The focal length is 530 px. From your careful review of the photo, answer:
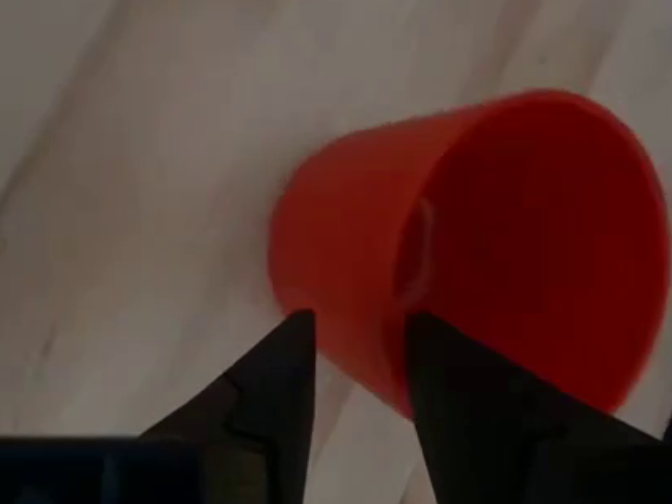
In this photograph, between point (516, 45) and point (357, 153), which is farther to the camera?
point (516, 45)

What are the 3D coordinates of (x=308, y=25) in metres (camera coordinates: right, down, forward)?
(-0.010, -0.080, 0.186)

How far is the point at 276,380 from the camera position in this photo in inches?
2.88

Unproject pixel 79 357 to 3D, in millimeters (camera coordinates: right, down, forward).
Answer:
(-82, 33, 166)

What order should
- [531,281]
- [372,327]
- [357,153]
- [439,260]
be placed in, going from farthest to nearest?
[439,260]
[531,281]
[357,153]
[372,327]

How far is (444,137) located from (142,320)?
114 millimetres

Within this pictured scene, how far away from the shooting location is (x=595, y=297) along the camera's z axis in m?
0.157

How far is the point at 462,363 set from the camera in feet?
0.261

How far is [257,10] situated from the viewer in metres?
0.177

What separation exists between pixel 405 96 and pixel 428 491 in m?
0.167

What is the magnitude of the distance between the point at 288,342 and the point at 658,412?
0.935ft

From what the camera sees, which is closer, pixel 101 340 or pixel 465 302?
pixel 101 340

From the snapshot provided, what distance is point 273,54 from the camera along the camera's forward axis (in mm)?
182

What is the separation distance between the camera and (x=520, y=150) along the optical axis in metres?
0.162

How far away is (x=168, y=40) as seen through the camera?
16.7 cm

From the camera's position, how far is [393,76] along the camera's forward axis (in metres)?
0.202

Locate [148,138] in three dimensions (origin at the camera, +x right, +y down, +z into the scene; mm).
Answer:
(-60, -36, 167)

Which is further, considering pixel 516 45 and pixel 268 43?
pixel 516 45

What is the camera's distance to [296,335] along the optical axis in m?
0.090

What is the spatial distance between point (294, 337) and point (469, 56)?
0.168m

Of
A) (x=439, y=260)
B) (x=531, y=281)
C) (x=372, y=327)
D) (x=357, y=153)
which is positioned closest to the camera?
(x=372, y=327)

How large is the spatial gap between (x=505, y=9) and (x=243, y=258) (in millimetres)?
149

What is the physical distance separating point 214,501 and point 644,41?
0.964ft
